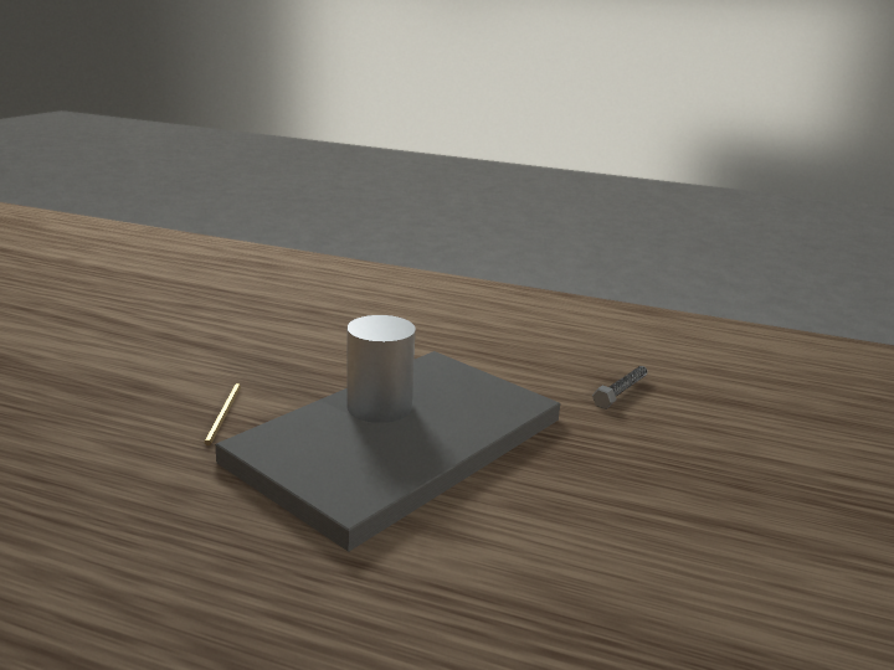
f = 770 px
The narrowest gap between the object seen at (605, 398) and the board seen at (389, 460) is 2.4 centimetres.
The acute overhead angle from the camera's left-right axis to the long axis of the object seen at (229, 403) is 90 deg.
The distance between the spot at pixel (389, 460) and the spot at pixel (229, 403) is 9.0 centimetres.
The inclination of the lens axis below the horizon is 23 deg.
